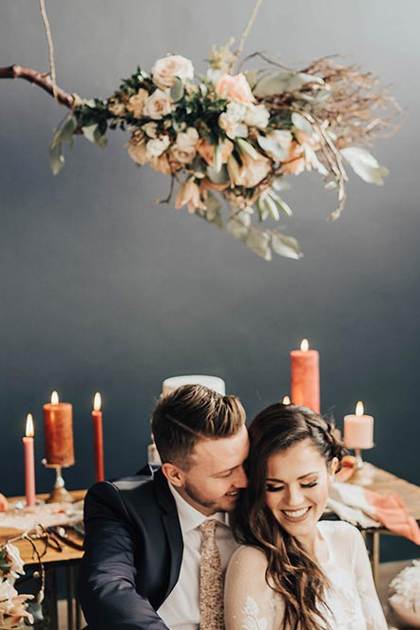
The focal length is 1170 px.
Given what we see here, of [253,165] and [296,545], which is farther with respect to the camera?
[253,165]

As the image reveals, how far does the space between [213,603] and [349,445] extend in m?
0.93

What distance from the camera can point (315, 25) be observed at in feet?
11.8

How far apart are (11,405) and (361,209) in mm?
1239

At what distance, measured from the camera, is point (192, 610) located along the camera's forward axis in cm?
222

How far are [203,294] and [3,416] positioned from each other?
0.70 meters

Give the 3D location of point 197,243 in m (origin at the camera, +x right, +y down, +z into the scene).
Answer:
(-0.04, -0.21, 3.55)

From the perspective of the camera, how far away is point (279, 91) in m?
2.86

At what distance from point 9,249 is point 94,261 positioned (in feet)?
0.82

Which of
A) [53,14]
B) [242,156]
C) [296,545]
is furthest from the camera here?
[53,14]

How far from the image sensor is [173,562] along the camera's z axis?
7.22 ft

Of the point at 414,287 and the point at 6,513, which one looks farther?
the point at 414,287

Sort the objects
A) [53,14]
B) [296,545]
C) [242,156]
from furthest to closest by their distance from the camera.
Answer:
1. [53,14]
2. [242,156]
3. [296,545]

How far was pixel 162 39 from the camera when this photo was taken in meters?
3.45

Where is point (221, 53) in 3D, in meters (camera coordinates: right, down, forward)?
(0.03, -0.64, 2.95)

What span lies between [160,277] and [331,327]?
581 millimetres

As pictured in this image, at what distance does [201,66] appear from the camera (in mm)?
3493

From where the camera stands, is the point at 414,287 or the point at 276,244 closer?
the point at 276,244

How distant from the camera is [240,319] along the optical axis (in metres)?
3.61

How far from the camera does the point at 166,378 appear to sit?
358cm

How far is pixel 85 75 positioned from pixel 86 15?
164mm

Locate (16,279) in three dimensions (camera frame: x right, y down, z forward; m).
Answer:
(-0.55, -0.10, 3.38)

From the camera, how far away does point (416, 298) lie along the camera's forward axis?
3781 millimetres
